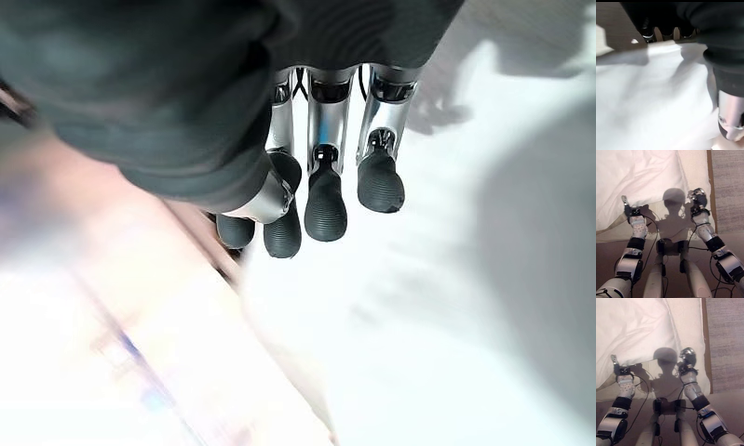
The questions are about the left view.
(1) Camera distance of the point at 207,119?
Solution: 3 inches
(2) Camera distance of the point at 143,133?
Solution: 3 inches
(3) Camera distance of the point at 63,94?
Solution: 2 inches
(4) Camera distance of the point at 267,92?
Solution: 3 inches
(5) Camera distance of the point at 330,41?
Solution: 4 inches
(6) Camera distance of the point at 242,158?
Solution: 4 inches
